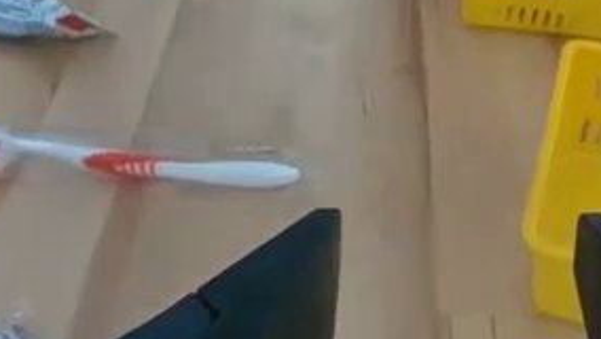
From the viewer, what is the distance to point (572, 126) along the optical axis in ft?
0.975

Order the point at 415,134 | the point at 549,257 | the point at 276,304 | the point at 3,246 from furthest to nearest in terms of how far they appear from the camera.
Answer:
the point at 415,134 → the point at 3,246 → the point at 549,257 → the point at 276,304

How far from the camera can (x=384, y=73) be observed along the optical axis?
355mm

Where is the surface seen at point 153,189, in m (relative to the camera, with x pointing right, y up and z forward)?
(-0.062, -0.008, 0.316)

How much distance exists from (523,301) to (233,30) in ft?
0.697

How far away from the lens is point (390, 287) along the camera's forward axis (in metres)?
0.275

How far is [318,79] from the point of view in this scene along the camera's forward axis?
0.353m

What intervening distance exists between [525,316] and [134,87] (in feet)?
0.712

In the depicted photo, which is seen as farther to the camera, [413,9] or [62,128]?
[413,9]

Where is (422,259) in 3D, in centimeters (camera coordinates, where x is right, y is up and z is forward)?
(5.0, -3.7, 28.2)

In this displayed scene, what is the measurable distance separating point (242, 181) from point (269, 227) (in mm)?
28

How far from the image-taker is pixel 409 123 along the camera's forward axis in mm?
330

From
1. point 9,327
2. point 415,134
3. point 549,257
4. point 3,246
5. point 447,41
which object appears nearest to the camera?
point 549,257

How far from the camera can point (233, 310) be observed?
7.4 centimetres

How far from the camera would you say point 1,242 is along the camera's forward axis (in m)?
0.303

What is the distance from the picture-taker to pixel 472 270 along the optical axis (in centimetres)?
27.7

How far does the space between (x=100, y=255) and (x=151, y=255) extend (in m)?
0.020

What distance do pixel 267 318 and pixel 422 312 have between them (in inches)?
8.11

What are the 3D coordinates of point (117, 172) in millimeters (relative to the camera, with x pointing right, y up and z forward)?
(-78, -1, 319)

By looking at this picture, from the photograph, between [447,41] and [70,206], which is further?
[447,41]

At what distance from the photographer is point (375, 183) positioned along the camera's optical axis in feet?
1.012

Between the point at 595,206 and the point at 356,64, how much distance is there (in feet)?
0.464

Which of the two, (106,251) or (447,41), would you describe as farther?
(447,41)
